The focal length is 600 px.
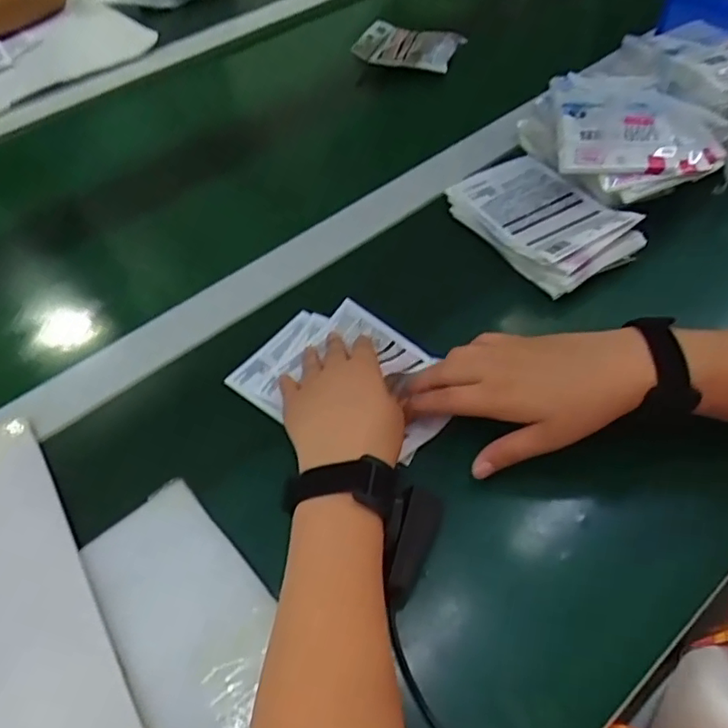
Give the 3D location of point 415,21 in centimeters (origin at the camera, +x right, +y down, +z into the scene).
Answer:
(12.2, -81.0, 142.5)

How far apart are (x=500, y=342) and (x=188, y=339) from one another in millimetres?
279

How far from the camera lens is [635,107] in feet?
1.954

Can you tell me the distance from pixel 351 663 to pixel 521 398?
0.194 meters

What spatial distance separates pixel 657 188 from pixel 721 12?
0.370m

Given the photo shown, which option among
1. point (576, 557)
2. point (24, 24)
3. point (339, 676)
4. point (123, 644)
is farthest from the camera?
point (24, 24)

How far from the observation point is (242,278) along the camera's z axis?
1.816 feet

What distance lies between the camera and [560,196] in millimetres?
585

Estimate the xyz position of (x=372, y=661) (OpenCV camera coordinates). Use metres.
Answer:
(0.005, 0.161, 0.325)

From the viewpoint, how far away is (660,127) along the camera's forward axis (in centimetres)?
56.2

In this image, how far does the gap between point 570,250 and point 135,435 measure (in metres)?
0.396

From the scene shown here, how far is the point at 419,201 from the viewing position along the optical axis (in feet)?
2.234

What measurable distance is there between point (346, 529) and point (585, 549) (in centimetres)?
18.0

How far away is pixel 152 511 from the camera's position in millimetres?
425

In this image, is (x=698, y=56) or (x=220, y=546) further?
(x=698, y=56)

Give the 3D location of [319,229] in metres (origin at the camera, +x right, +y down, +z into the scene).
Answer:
(-0.047, -0.141, 0.631)

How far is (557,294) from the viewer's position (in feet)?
1.735

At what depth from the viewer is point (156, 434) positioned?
48.4cm

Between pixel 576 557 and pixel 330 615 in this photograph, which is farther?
pixel 576 557

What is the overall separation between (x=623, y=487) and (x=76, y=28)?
0.996 meters

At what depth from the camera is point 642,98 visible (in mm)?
595

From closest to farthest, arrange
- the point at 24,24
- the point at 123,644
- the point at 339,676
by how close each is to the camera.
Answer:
the point at 339,676
the point at 123,644
the point at 24,24

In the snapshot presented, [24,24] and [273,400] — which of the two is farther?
[24,24]
